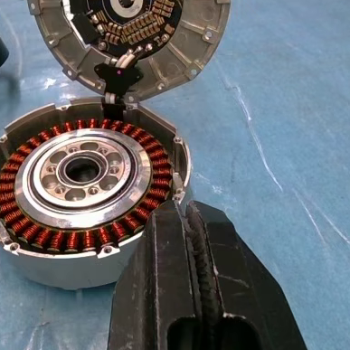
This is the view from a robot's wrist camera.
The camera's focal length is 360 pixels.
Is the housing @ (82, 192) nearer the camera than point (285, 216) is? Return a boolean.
True
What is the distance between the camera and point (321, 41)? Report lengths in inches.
It's about 11.2 inches away.
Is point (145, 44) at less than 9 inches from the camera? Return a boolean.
True
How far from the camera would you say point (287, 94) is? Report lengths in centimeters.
24.0 centimeters, roughly.
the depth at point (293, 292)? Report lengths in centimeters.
Approximately 14.7 centimeters.
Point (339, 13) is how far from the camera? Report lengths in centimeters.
31.7 centimeters, roughly.
